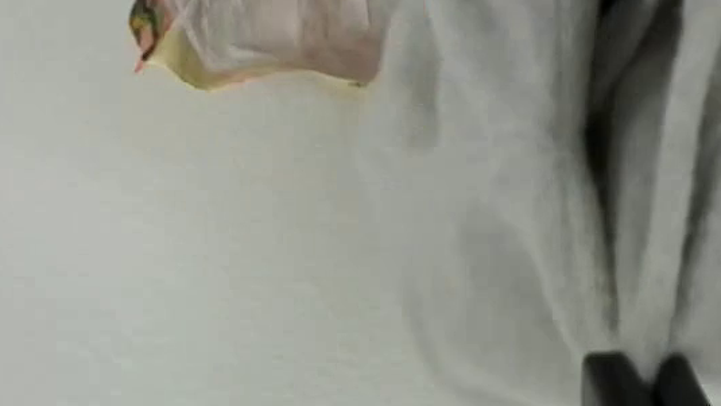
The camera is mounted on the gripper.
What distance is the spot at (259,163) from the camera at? The spot at (259,163) sits about 63.9 centimeters away.
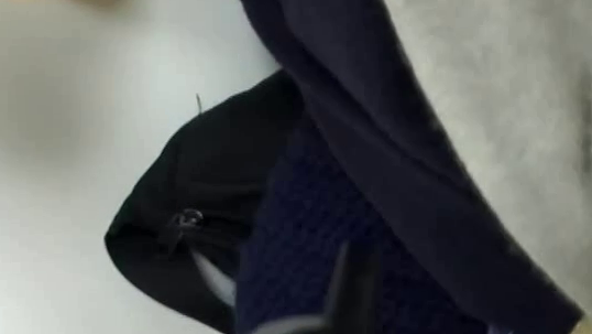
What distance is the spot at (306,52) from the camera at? The spot at (306,52) sits about 27.3 centimeters away.
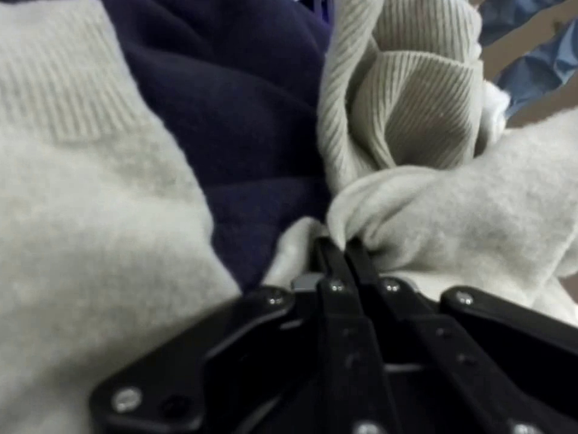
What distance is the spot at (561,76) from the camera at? The spot at (561,76) sits about 135.1 centimeters away.
